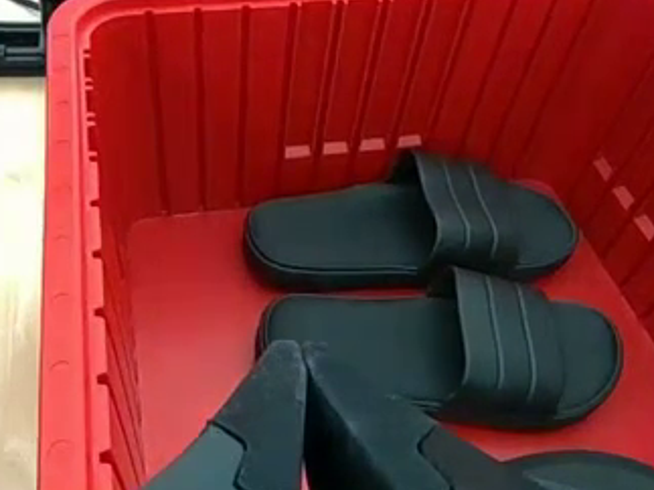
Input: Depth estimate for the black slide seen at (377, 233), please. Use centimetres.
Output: 52.2
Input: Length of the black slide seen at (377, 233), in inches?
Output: 10.4
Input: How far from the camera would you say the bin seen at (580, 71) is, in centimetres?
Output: 51.8
